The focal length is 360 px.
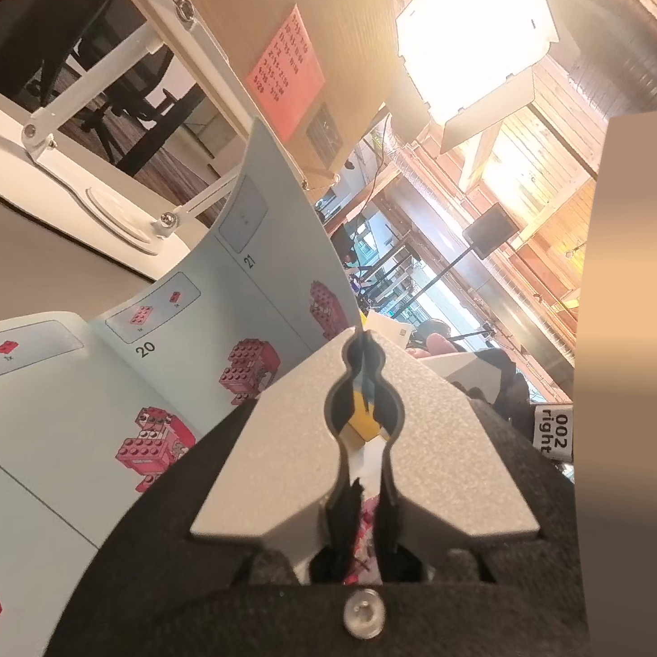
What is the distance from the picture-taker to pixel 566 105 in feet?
11.49

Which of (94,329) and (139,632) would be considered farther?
(94,329)

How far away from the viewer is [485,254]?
252.2cm

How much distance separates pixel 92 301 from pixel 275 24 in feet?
0.91

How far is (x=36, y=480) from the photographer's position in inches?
5.29

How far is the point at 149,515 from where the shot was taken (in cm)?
6.8

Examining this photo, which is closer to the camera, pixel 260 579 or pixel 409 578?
pixel 260 579

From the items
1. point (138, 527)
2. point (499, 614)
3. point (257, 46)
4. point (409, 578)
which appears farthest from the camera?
point (257, 46)

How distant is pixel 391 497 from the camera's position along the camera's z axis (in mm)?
71

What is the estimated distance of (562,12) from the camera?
202.3cm

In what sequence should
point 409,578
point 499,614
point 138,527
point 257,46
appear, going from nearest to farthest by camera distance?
point 499,614 < point 138,527 < point 409,578 < point 257,46

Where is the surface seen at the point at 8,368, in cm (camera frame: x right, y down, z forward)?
(-12.4, 1.8, 15.8)

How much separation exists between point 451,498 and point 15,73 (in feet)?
10.35

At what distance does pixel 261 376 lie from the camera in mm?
206

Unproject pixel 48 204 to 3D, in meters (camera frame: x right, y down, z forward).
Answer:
(-0.199, -0.085, 0.301)

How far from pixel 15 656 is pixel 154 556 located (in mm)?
83

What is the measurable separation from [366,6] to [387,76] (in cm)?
9.3

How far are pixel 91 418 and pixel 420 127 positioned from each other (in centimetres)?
93.8

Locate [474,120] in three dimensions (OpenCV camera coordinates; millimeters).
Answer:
(314, -430, 786)

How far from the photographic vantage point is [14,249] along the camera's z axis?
0.773 feet

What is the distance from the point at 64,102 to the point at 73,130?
310.5 centimetres

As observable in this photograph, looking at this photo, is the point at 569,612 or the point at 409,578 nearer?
the point at 569,612

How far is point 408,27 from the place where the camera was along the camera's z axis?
788 mm
